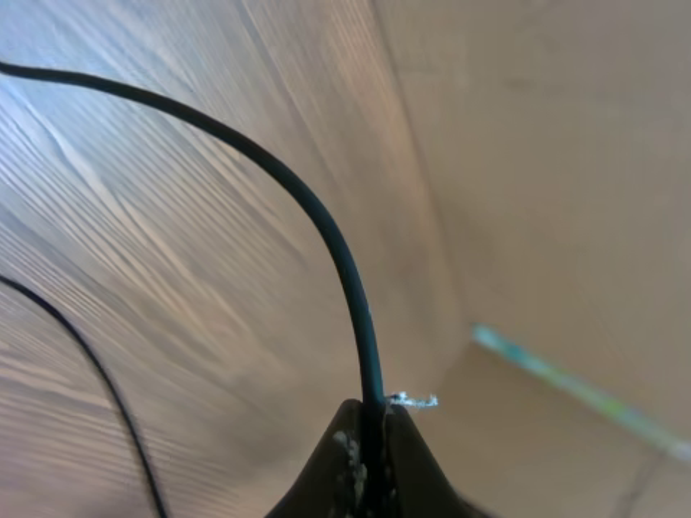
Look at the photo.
Prompt: Distance from camera: which is greater, the spot at pixel (x=331, y=311) or the spot at pixel (x=131, y=85)?
Response: Probably the spot at pixel (x=331, y=311).

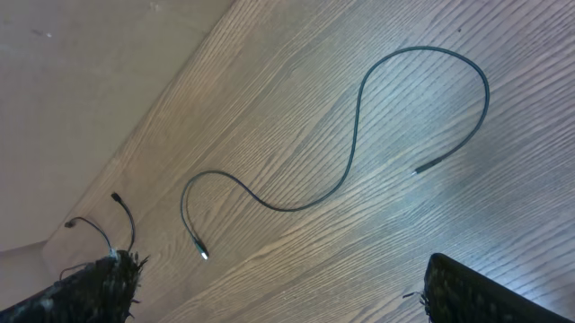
Prompt: Distance from camera: which is greater, the spot at pixel (x=340, y=288) or the spot at pixel (x=143, y=205)?
Response: Probably the spot at pixel (x=143, y=205).

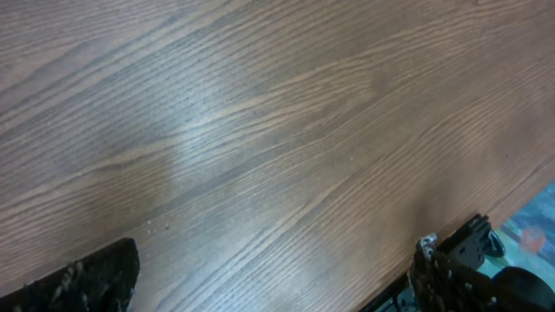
Prompt: Distance from camera: which is greater, the spot at pixel (x=357, y=167) or the spot at pixel (x=244, y=231)?
Response: Probably the spot at pixel (x=357, y=167).

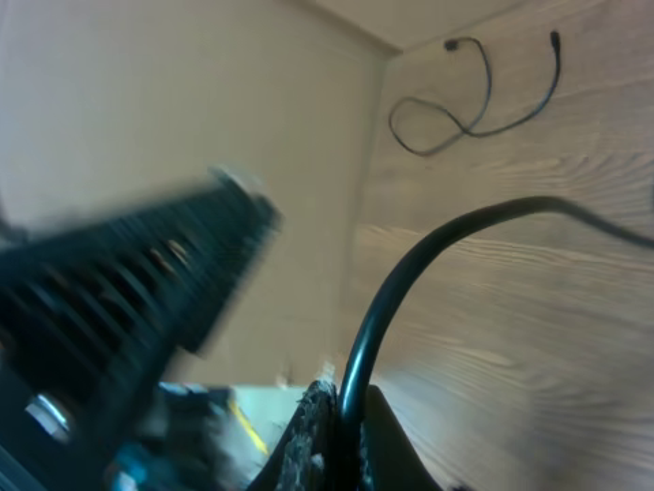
Prompt: Distance from camera: which is greater, the spot at pixel (x=97, y=75) or the spot at pixel (x=229, y=149)?
Response: Probably the spot at pixel (x=229, y=149).

